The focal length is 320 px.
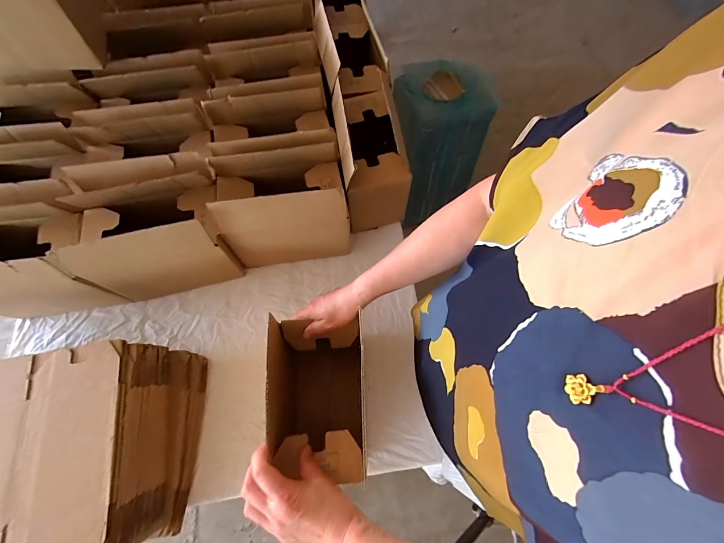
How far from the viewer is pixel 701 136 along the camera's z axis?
6.36 inches

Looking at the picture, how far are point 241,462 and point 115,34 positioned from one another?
91.7cm

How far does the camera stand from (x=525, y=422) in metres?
0.242

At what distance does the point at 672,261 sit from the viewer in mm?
159

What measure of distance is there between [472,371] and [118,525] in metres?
0.509

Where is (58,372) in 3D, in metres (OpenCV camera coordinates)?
(-0.460, 0.153, 0.484)

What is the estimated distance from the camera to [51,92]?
63.2cm

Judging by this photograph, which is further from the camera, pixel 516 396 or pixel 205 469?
pixel 205 469

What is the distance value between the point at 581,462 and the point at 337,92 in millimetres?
665

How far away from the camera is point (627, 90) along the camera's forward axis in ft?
0.694

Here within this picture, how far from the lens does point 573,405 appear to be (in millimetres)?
201

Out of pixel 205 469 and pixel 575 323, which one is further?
pixel 205 469

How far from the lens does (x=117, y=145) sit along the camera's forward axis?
0.631 meters

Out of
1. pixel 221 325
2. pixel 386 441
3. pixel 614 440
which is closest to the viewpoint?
pixel 614 440

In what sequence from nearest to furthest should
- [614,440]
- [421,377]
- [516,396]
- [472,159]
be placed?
[614,440], [516,396], [421,377], [472,159]

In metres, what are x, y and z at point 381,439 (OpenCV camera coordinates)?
(0.035, 0.308, 0.587)

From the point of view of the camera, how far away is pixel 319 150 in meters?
0.574

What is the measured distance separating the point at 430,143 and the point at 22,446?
4.002ft

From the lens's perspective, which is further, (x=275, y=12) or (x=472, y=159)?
(x=472, y=159)

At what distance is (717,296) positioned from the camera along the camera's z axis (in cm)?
14.0

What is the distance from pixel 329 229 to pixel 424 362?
0.963 feet

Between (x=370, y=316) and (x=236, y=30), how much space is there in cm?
73.4

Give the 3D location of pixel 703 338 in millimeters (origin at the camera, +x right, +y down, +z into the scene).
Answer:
(152, 30, 142)
